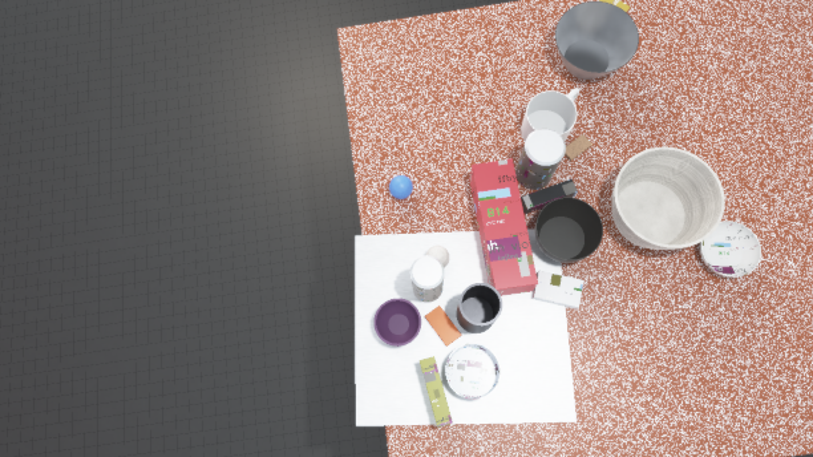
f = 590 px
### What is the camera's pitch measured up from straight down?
17°.

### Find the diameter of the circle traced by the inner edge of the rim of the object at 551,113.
3.3 inches.

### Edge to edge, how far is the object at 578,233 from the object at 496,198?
0.6 inches.

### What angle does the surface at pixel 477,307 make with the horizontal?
1°.

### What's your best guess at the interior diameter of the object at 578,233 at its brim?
4.2 inches.

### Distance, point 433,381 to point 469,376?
3.0 inches.

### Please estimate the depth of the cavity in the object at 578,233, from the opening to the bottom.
2.3 inches.

